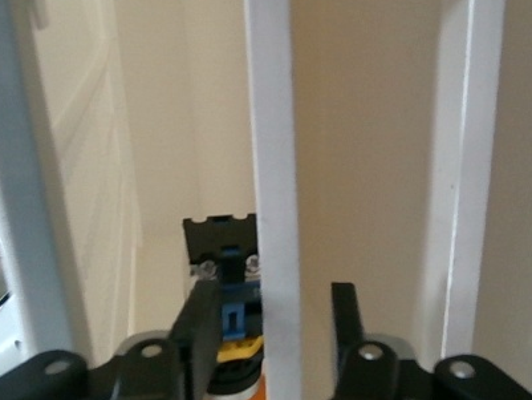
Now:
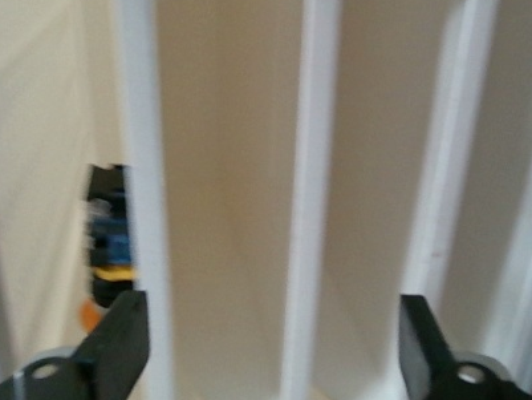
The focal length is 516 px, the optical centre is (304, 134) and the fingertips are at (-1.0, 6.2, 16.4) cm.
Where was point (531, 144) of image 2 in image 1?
out of view
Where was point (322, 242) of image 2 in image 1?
[474, 293]
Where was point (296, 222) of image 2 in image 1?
[438, 274]
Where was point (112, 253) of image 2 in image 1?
[223, 326]
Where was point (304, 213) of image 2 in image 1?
[455, 259]
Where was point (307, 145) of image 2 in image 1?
[461, 176]
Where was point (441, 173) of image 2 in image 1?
out of view
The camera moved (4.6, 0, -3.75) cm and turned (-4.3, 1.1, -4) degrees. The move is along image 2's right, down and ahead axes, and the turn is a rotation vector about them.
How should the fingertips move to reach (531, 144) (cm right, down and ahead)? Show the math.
Match in image 1: out of view, so can't triangulate
Depth by eye ~ 27.6 cm
Right of the camera = (x - centre x) * depth / focal length = (531 - 304) * 27.6 / 516 = 12.1 cm
Down from the camera = (y - centre y) * depth / focal length = (144 - 134) * 27.6 / 516 = 0.5 cm
From the fingertips = (right, down, depth) - fingertips = (12.1, 0.5, 27.6) - (-1.0, 6.2, 16.4) = (13.1, -5.7, 11.2) cm
Between the fingers? no
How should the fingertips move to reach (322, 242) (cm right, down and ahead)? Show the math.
Match in image 1: (474, 293)
Lens distortion: small
With the camera's turn undone = (474, 293) rotated by (4.3, -1.1, 4) degrees = (450, 261)
Parallax in x = 450 - 322 = 128 px
Pixels from centre = 450 - 304 = 146 px
Depth = (focal length * move right - pixels from centre * move ahead) / parallax = (516 * 4.6 - 146 * (-3.75)) / 128 = (2373.6 - (-547.5)) / 128 = 2921.1 / 128 = 22.8 cm
Right of the camera = (x - centre x) * depth / focal length = (322 - 304) * 22.8 / 516 = 0.8 cm
Down from the camera = (y - centre y) * depth / focal length = (242 - 134) * 22.8 / 516 = 4.8 cm
From the fingertips = (right, down, depth) - fingertips = (0.8, 4.8, 22.8) - (-1.0, 6.2, 16.4) = (1.8, -1.4, 6.4) cm
Between the fingers? no
